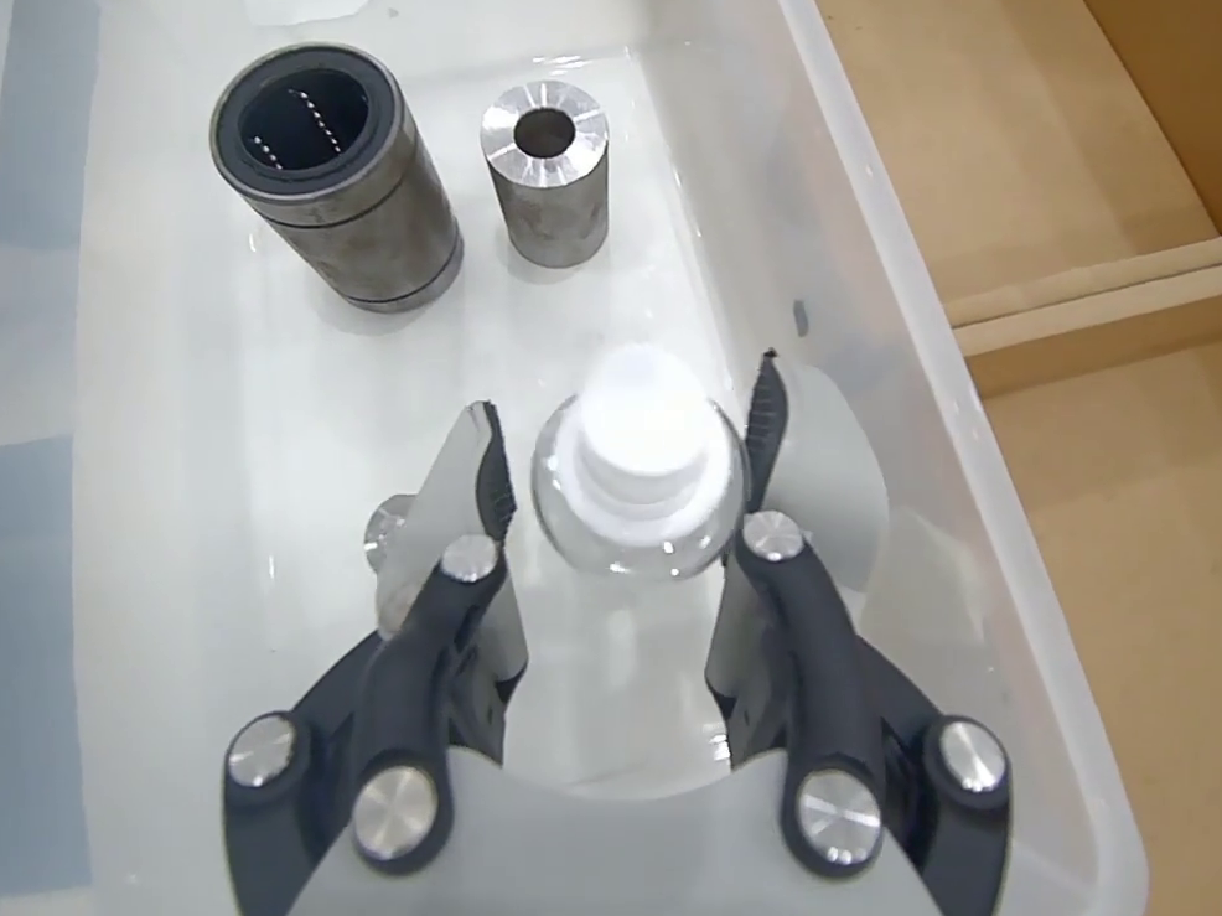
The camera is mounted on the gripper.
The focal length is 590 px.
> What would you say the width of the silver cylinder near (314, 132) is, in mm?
49 millimetres, roughly.
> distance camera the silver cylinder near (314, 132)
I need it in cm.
It's about 17.7 centimetres away.
